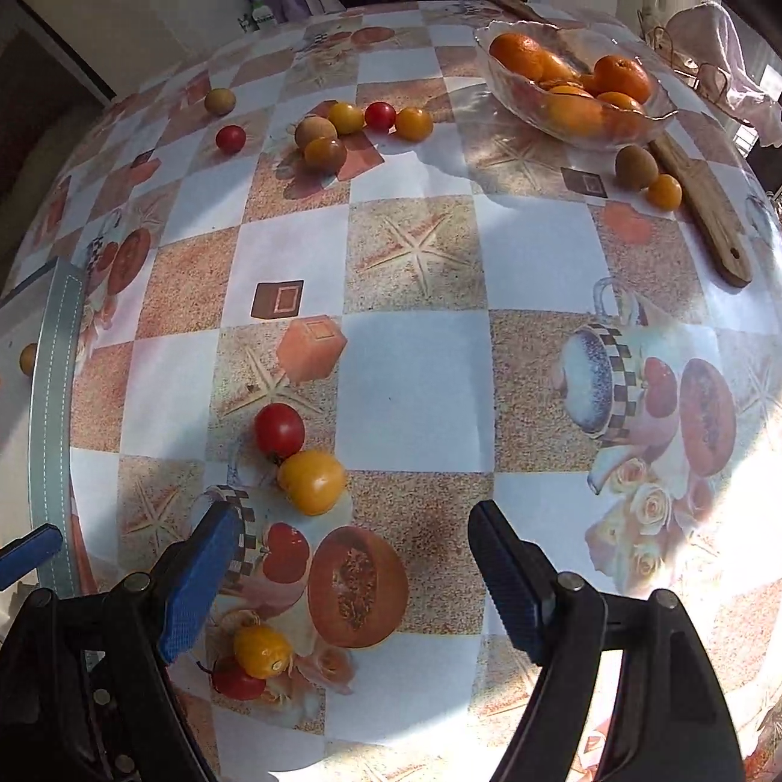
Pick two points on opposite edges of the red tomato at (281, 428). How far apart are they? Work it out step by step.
Real span ≈ 2.0 cm
Edge pixels: (256, 444), (300, 417)
Span in pixels = √((300 − 256)² + (444 − 417)²) = 52 px
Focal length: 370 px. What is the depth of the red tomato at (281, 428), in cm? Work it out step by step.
Distance = focal length × real span / span in pixels = 370 × 2.0 / 52 = 14.2 cm
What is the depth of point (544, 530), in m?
0.124
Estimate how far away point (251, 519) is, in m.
0.153
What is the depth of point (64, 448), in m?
0.187
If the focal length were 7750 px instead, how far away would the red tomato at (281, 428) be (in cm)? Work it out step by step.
Distance = focal length × real span / span in pixels = 7750 × 2.0 / 52 = 298.1 cm
